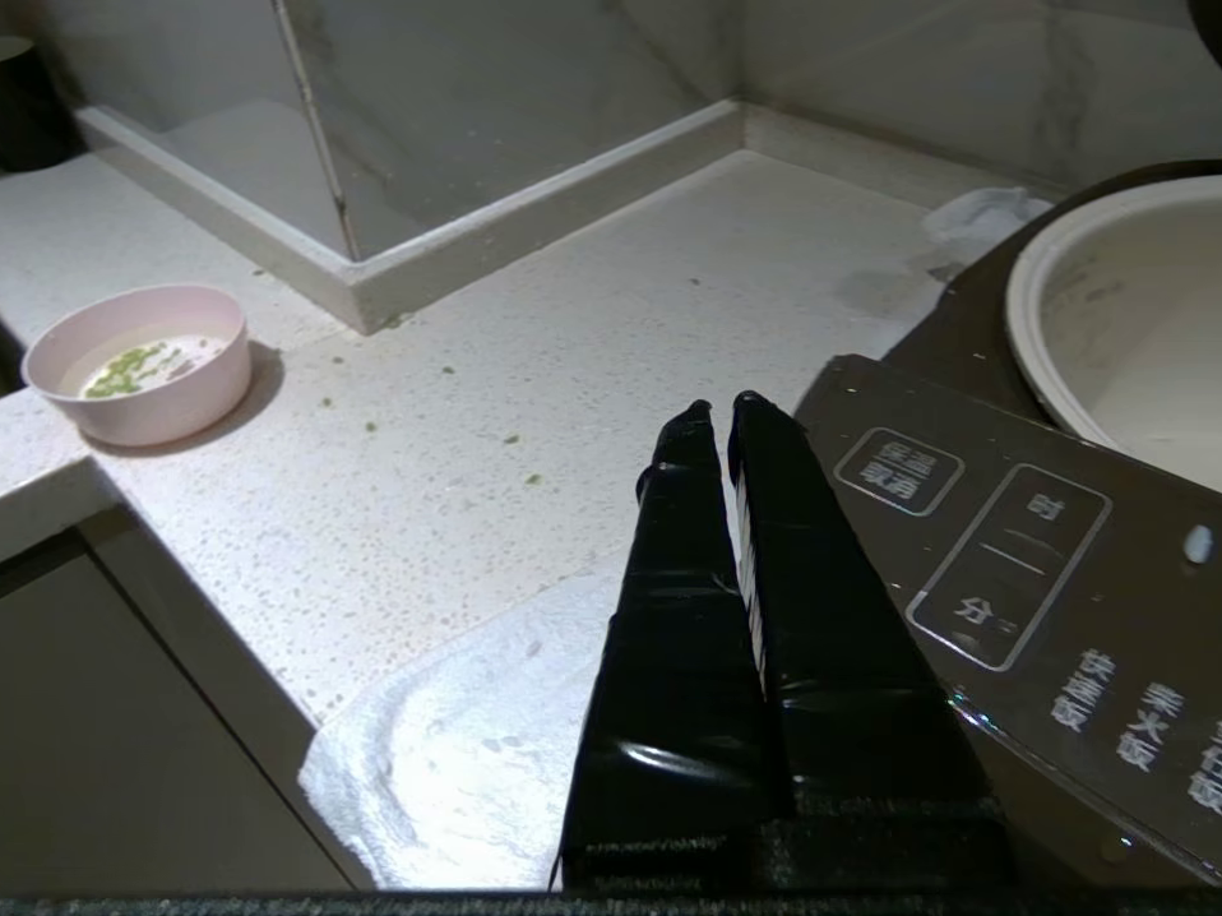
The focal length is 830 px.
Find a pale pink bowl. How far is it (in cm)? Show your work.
Position in the image: (137, 419)
Opposite edges: (45, 396), (246, 338)
Size in the image = √((246 − 45)² + (396 − 338)²) = 209 px
Real size ≈ 12.5 cm
Distance from the camera = focal length × real size ÷ size in the image = 830 × 12.5 ÷ 209 = 49.6 cm
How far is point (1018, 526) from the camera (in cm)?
16.1
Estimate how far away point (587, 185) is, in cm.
67.9
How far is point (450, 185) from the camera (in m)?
0.595
